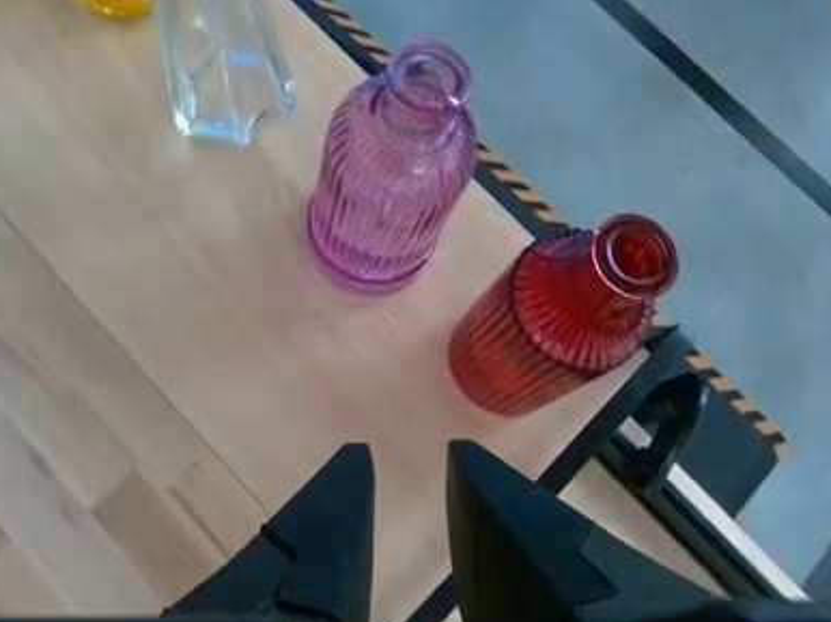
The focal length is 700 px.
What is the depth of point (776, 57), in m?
1.766
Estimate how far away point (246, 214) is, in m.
0.350
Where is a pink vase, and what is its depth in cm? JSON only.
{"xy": [401, 134], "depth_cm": 25.0}
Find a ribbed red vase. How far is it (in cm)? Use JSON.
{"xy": [558, 319], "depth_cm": 25.2}
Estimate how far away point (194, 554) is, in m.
0.440
